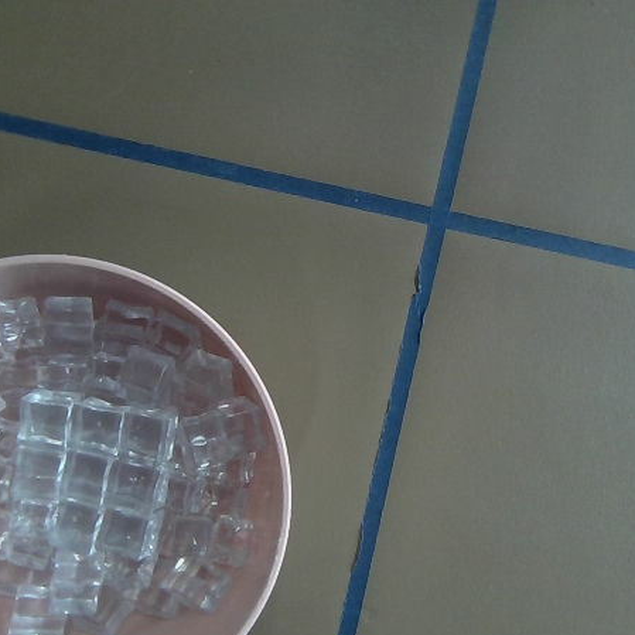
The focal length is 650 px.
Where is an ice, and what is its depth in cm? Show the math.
Position in the image: (19, 321)
Edge pixels: (14, 299), (22, 348)
Span in the image = √((22 − 14)² + (348 − 299)²) = 50 px
True span ≈ 2.4 cm
Distance from the camera = focal length × true span / span in the image = 650 × 2.4 / 50 = 31.2 cm
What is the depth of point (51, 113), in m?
0.363
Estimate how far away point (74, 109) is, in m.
0.363
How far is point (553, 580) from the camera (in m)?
0.377
